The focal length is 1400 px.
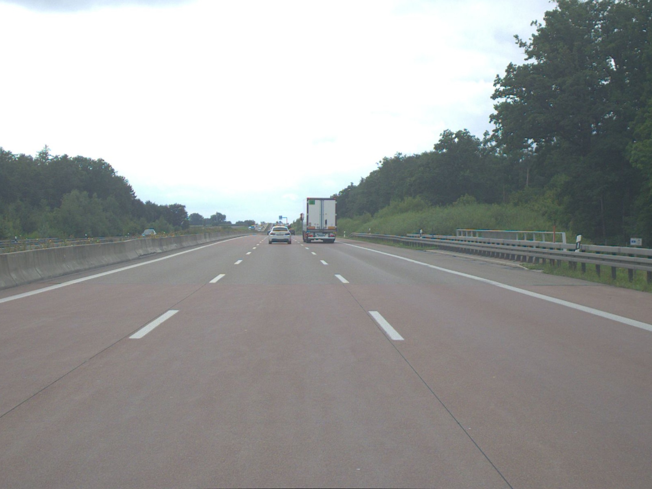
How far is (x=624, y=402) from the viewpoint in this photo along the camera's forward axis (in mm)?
12160

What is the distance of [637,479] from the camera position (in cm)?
855

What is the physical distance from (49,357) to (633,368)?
6501mm

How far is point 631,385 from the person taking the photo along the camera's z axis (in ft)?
44.3

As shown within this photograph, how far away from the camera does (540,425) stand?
10.8 meters

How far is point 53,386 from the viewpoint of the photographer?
13.1 metres

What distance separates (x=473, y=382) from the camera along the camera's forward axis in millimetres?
13740

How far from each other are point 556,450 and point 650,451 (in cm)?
63

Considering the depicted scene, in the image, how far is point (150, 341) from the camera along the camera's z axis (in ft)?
59.2

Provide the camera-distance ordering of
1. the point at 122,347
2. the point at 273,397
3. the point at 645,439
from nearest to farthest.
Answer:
the point at 645,439 → the point at 273,397 → the point at 122,347

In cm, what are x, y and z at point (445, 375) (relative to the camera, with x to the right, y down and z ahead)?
(122, 133, 1422)

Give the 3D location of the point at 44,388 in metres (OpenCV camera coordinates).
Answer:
(-2.62, 1.33, 12.93)

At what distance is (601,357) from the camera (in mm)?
16379

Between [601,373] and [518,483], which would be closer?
[518,483]

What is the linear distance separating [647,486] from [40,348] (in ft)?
33.4

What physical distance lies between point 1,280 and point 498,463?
23.5 m

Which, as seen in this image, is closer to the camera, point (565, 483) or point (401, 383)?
point (565, 483)

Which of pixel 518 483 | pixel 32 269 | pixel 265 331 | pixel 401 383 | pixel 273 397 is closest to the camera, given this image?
pixel 518 483

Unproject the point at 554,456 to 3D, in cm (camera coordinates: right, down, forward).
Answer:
(152, 140, 933)

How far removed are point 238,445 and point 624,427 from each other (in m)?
3.00

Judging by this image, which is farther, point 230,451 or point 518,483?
point 230,451

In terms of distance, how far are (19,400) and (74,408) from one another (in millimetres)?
727

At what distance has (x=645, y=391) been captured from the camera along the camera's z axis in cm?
1304
